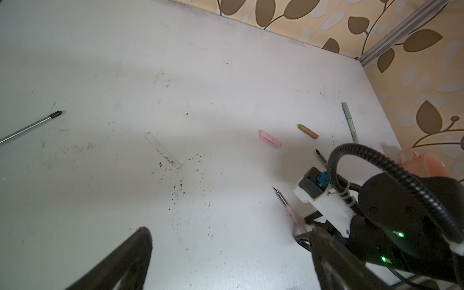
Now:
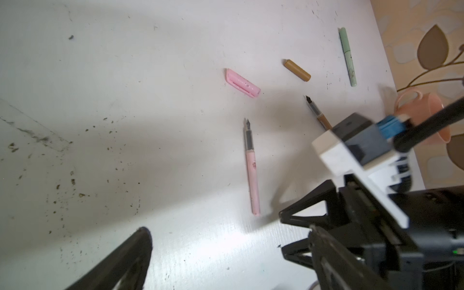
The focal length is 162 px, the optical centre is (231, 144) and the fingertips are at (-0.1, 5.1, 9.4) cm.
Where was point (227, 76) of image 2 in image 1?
[261, 134]
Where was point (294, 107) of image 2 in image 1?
[306, 156]
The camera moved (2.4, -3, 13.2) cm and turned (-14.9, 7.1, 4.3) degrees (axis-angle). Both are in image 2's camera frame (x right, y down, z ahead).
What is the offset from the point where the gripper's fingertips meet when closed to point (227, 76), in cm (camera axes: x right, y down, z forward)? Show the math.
In image 1: (261, 134)
Lens distortion: small, but non-square pixels can throw off triangulation
Depth by eye: about 22.9 cm
Right of the camera: about -0.6 cm
Down from the camera: about -9.0 cm
From the fingertips = (right, down, depth) - fingertips = (-0.6, -9.0, 22.9) - (-0.1, 5.1, 9.4) = (-0.5, -14.1, 13.5) cm
Between the fingers? no
